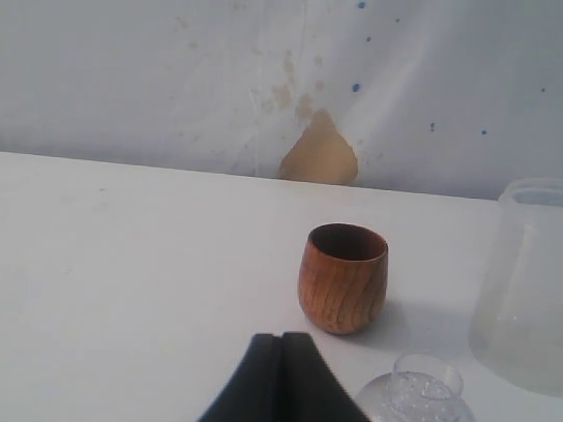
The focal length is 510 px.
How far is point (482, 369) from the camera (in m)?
0.408
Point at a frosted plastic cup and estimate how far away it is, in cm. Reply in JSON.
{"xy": [545, 284], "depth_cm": 35.2}
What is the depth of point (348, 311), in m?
0.404
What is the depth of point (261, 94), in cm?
72.7
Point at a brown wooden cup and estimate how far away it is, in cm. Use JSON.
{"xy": [344, 277], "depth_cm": 39.0}
